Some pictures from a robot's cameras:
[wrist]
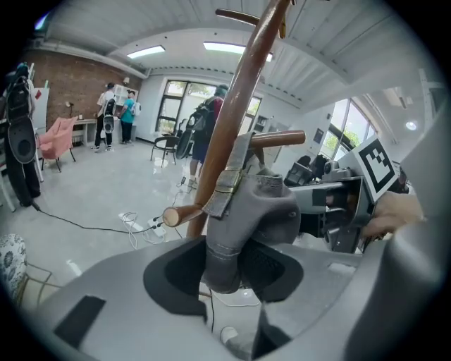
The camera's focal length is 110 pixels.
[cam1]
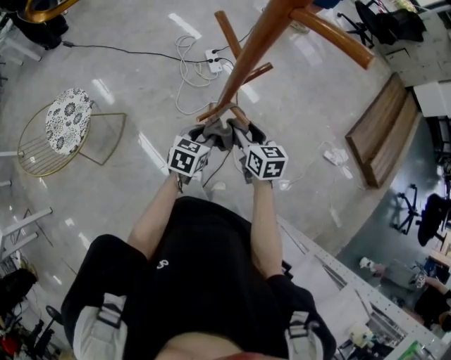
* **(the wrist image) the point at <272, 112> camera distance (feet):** 8
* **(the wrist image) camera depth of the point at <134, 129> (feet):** 9
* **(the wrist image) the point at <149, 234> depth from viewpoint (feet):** 3
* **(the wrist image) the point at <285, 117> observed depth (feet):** 8
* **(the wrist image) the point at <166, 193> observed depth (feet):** 5
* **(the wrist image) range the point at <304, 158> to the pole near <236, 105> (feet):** 12
